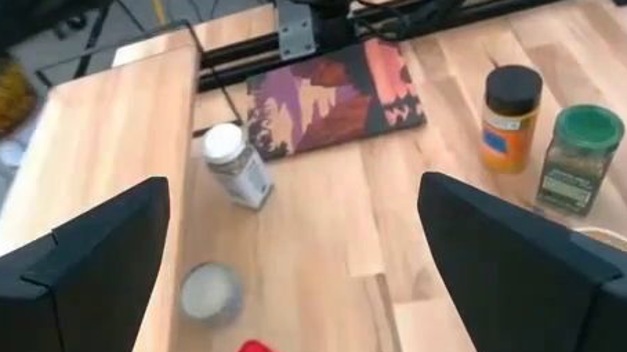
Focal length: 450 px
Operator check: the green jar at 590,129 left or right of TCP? Right
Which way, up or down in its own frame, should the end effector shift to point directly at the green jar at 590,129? Down
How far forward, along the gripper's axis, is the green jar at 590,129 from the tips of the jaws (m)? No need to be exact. About 0.22 metres
